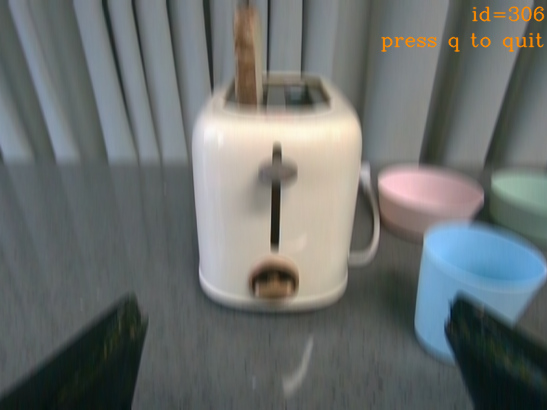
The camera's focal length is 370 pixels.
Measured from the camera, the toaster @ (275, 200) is 25 centimetres away.
